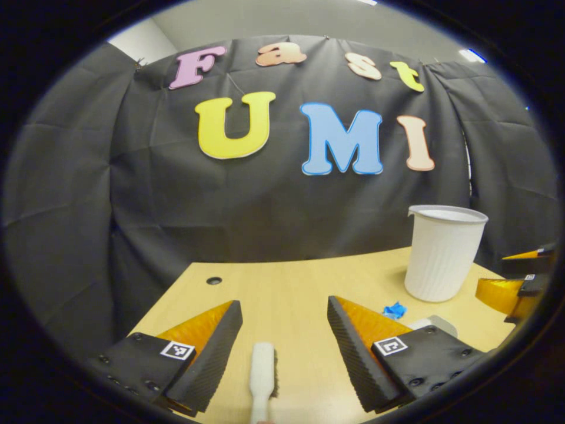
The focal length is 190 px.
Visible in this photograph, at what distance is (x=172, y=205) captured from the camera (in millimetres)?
645

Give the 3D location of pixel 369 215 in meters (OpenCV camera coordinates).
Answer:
(0.351, 0.014, 0.704)

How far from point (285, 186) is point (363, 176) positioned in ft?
1.028

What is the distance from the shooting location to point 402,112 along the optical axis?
22.90 inches

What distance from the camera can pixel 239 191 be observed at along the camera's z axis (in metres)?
0.654

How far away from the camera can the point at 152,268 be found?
0.666 m

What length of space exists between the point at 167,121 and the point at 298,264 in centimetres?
84.7

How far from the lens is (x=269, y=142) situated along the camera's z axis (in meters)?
0.632

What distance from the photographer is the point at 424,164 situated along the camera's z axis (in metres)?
0.611

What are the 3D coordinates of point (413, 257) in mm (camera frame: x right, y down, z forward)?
(352, 136, 403)

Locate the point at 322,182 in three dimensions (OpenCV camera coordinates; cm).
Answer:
(14.9, -12.2, 67.5)

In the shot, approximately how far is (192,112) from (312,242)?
2.520 feet

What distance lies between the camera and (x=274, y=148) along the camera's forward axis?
2.094ft

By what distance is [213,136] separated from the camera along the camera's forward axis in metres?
0.600

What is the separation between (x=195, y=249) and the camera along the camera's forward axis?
0.684 m

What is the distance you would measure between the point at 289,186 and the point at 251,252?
0.318 m

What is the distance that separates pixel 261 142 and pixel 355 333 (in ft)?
2.185

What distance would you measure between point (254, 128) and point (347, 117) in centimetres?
35.8
